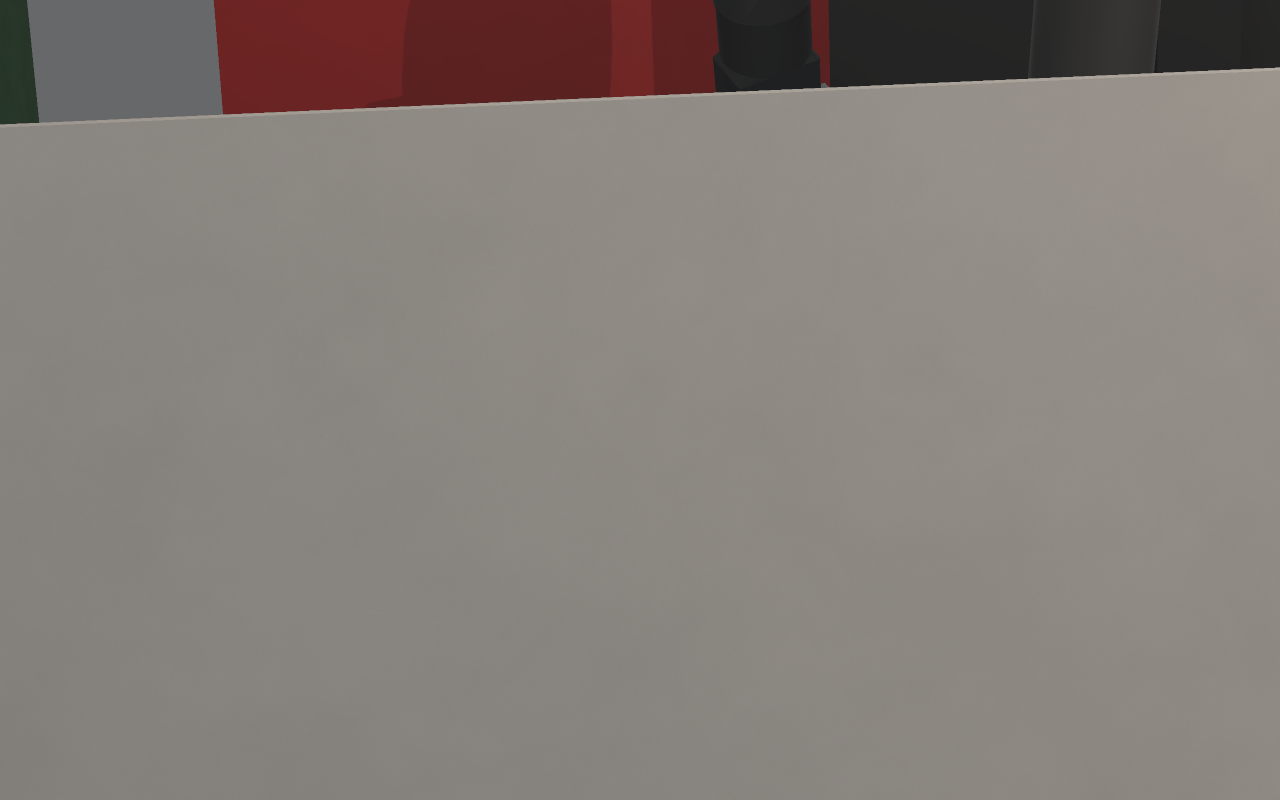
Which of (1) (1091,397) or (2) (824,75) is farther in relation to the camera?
(2) (824,75)

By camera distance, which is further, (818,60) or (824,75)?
(824,75)

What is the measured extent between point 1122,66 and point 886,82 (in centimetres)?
35.5

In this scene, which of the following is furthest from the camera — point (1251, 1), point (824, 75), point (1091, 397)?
point (824, 75)

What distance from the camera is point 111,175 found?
0.578 metres

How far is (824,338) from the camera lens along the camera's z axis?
612 millimetres

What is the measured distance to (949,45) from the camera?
4.578ft

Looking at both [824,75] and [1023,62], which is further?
[824,75]

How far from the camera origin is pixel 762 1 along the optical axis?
127.2 cm

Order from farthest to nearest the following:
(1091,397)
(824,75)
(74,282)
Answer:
(824,75) → (1091,397) → (74,282)

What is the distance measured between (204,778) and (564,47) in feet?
3.539

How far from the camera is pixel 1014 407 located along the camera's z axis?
2.044 ft

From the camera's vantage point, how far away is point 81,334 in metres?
0.586

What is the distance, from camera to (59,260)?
1.907 feet

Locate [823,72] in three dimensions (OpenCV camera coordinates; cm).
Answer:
(15.6, -27.8, 163.8)

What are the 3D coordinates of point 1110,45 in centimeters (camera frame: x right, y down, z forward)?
(26.0, -19.6, 106.6)

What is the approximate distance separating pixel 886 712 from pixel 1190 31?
82.9 centimetres

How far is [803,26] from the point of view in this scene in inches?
51.41

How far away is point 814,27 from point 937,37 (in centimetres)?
24.8

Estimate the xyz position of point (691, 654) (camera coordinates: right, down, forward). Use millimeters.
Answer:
(17, 83, 627)

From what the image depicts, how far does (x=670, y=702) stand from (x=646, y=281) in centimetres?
13.9

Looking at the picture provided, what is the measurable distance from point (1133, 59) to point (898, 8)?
352mm

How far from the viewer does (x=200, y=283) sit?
587 mm
